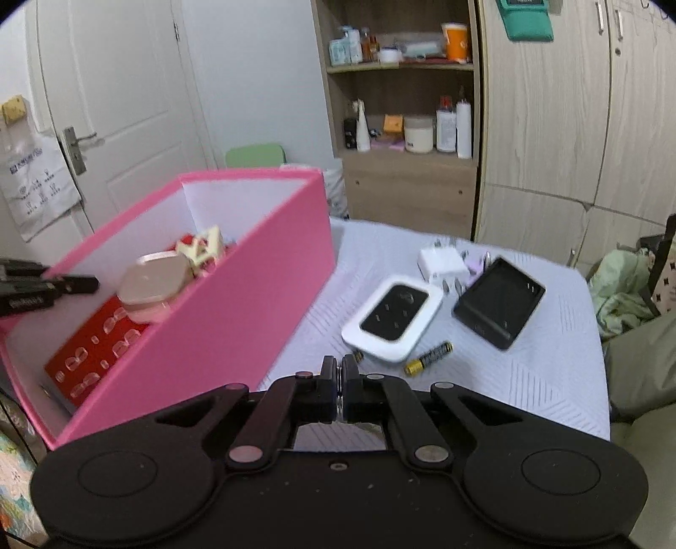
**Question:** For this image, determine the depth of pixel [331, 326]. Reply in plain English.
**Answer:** It's roughly 0.289 m from the lens.

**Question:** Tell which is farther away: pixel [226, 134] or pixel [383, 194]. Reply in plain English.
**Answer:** Pixel [226, 134].

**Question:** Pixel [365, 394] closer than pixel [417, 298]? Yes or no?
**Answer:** Yes.

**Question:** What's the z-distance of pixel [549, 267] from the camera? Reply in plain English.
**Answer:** Its depth is about 0.315 m.

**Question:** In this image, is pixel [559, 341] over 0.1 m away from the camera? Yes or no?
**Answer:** Yes.

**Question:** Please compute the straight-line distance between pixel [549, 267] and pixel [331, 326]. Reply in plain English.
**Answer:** About 0.266 m, straight-line.

